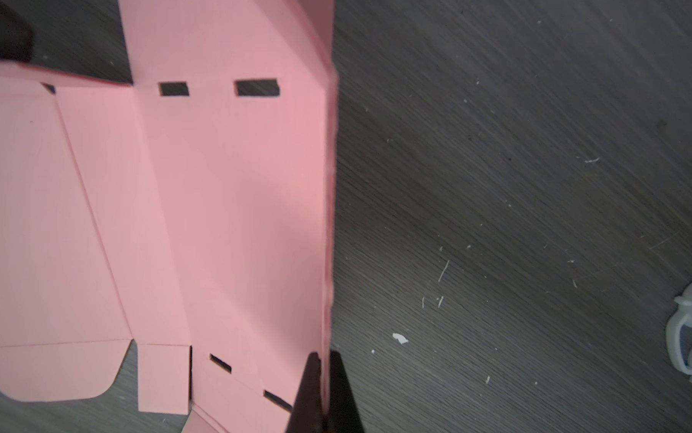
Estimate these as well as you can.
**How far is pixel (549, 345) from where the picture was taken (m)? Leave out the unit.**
0.220

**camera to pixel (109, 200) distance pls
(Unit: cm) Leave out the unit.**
13.8

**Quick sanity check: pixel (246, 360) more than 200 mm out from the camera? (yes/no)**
no

